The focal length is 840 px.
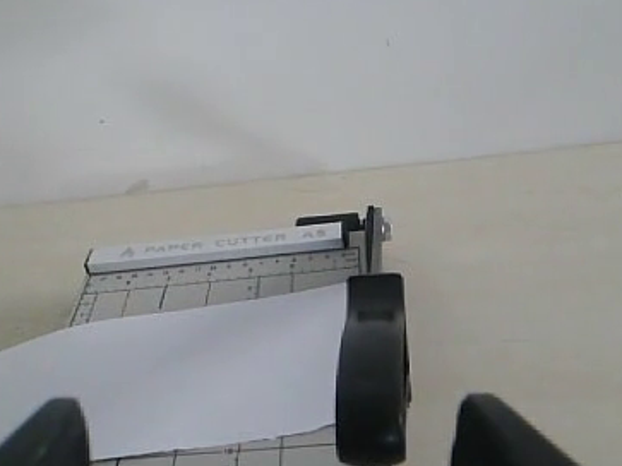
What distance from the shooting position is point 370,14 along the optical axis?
1.924 feet

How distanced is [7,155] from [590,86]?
44.6 cm

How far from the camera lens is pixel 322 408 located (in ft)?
1.32

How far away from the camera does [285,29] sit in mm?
596

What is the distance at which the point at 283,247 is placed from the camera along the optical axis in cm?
51.4

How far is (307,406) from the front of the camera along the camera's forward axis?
405 mm

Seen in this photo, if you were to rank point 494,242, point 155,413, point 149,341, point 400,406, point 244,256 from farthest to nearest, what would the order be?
point 494,242, point 244,256, point 149,341, point 155,413, point 400,406

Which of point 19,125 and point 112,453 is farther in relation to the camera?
point 19,125

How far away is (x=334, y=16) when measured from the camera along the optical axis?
58.8 centimetres

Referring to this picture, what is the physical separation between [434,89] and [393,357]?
0.41 m

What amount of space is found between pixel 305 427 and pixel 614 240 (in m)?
0.25

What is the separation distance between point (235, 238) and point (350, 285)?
0.801ft

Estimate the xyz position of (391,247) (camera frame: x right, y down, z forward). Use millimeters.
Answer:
(54, 10, 566)

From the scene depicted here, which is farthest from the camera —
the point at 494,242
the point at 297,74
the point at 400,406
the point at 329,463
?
the point at 297,74

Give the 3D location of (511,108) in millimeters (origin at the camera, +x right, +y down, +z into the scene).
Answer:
(146, -91, 623)

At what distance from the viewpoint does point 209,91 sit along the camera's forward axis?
62.6cm

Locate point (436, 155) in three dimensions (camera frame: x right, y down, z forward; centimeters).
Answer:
(9.5, -6.0, 64.9)

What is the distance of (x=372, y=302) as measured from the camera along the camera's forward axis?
275mm

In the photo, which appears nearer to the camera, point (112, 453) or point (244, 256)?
point (112, 453)

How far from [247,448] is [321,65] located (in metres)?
0.31

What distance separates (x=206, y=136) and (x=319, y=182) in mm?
95

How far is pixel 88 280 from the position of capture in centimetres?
52.7

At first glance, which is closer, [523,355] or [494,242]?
[523,355]
